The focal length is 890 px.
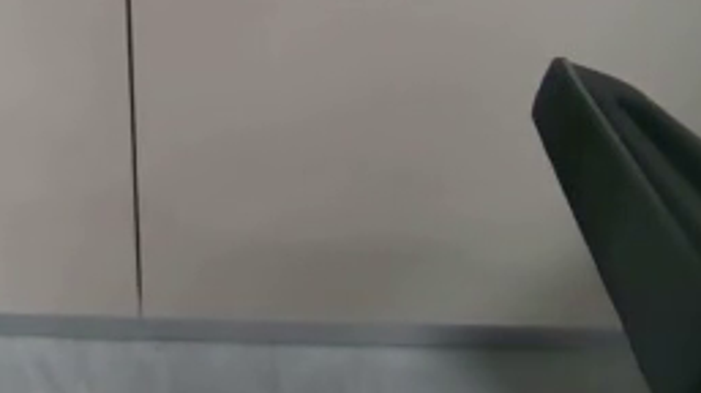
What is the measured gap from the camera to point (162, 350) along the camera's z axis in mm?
735

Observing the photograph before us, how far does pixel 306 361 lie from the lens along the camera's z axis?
75.6 cm

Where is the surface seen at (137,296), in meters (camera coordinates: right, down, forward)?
(-0.150, 0.070, 0.622)

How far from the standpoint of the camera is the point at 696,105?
553 millimetres

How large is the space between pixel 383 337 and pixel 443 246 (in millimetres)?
183

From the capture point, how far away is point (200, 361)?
0.737 meters

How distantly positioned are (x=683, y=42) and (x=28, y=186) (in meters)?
0.377

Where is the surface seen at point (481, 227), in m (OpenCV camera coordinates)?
(0.079, 0.019, 0.610)

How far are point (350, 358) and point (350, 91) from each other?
12.58 inches

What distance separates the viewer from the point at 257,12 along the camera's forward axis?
459 mm

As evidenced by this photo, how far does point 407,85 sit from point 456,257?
0.530ft

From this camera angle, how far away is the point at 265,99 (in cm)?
50.4

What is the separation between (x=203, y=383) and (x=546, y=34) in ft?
1.293

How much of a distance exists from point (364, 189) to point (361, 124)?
2.21 inches

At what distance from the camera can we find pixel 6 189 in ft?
1.739

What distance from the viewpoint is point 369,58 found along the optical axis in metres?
0.493

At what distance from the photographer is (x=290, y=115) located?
51.6 cm

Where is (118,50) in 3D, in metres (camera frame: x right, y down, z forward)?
(-0.124, -0.078, 0.463)
